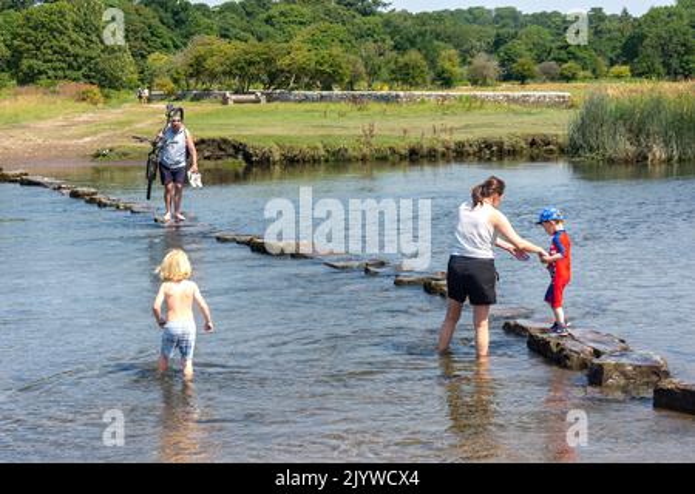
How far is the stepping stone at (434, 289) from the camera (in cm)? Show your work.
Opposite edges: (423, 288), (446, 288)
Physical size ≈ 29.6 cm
Size in the image = 446 - 423 = 23 px
Focal length ≈ 1220 px
Depth = focal length × physical size / size in the image = 1220 × 29.6 / 23 = 1570.1 cm
